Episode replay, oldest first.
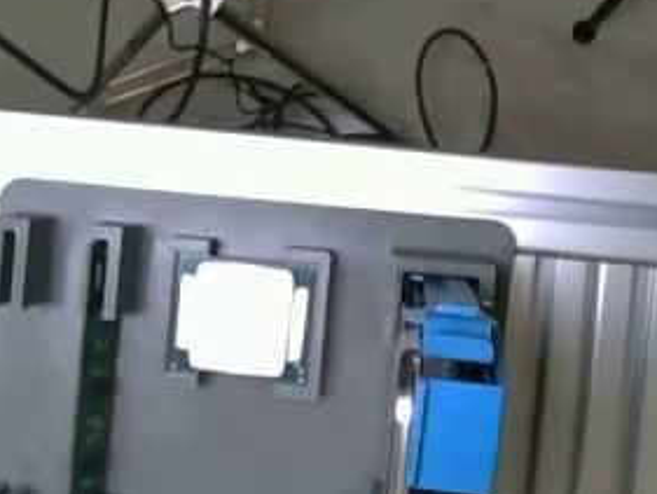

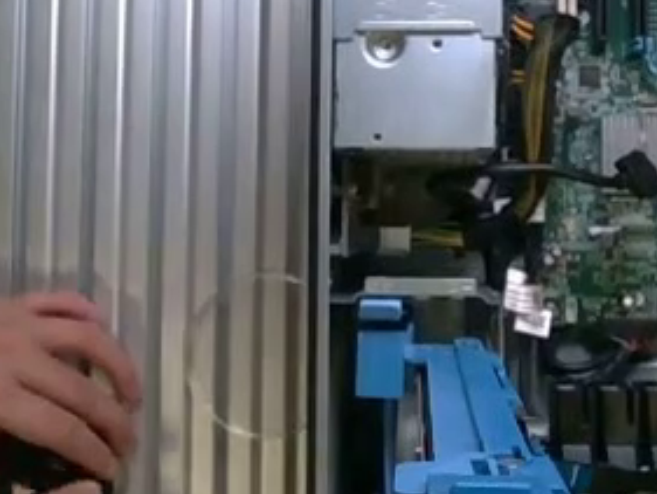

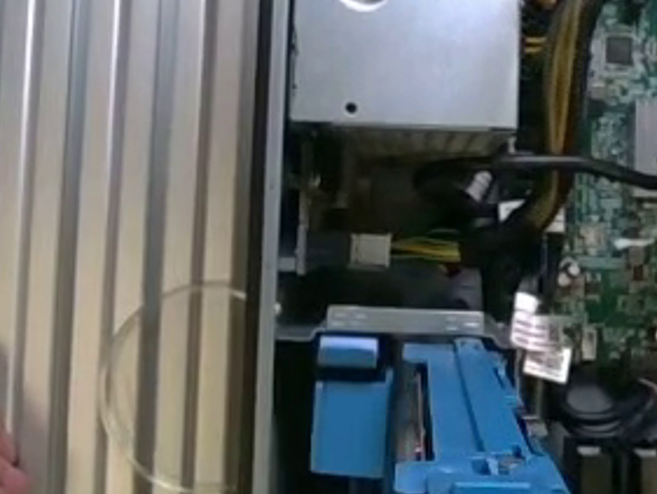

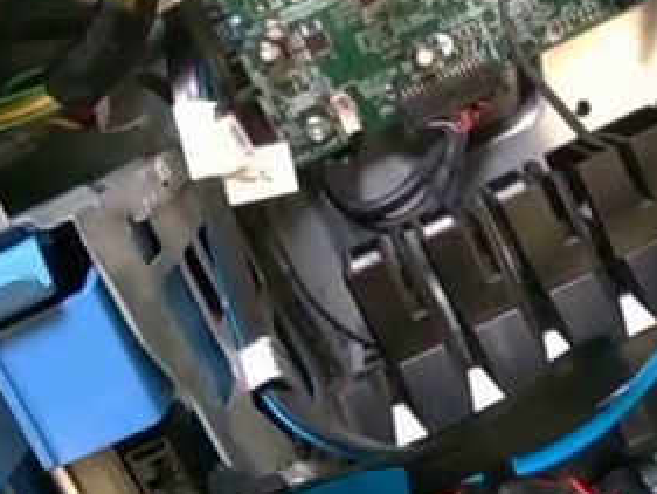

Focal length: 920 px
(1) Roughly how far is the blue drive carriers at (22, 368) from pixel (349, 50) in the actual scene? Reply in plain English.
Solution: Roughly 15.9 centimeters.
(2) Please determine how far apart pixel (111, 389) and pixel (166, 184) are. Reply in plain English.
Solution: That's roughly 7.6 centimeters.
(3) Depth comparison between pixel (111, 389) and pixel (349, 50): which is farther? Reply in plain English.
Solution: Pixel (349, 50) is the more distant one.
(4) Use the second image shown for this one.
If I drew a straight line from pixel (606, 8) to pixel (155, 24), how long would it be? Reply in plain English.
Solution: Straight line: 26.1 centimeters.
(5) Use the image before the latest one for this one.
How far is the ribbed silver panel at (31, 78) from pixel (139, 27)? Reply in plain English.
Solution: Approximately 5.6 centimeters.
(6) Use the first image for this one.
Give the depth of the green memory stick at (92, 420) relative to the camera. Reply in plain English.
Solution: Roughly 37.0 centimeters.
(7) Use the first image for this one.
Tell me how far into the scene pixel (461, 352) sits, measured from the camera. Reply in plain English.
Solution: Looks like 20.9 centimeters.
